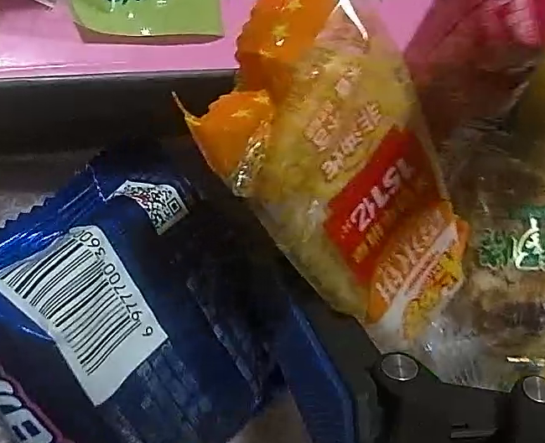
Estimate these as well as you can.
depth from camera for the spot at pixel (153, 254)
97 mm, roughly.
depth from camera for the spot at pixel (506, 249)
142 mm, roughly.
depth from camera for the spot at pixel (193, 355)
98 mm, roughly.
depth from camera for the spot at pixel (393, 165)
98 mm, roughly.
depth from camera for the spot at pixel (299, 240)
89 mm, roughly.
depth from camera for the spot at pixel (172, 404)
94 mm, roughly.
